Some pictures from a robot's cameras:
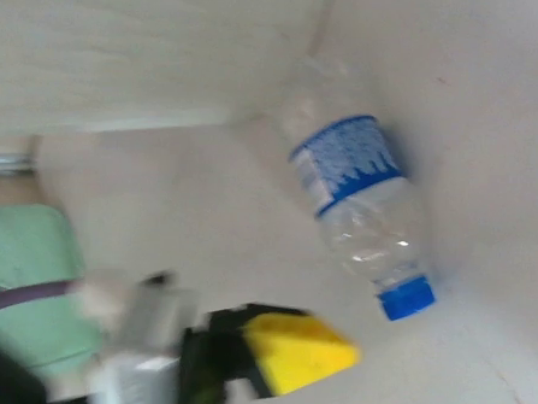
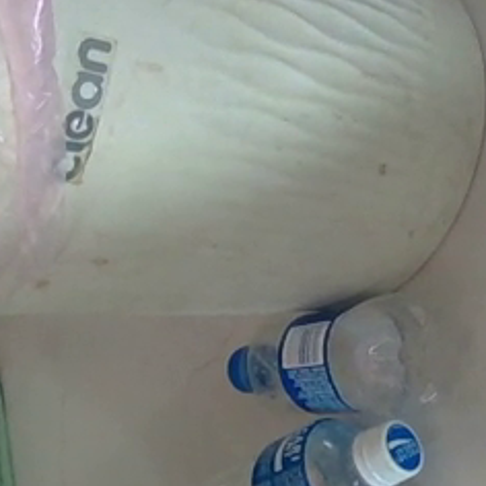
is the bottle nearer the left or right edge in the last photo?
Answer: Right.
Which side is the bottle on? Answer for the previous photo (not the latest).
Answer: Right.
